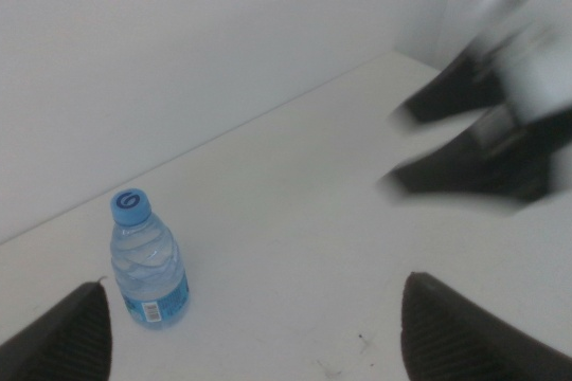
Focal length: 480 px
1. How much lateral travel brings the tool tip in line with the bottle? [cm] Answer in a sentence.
It comes to 8.5 centimeters to the left.
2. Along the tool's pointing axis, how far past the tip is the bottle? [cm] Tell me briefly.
27.2 centimeters along the approach axis.
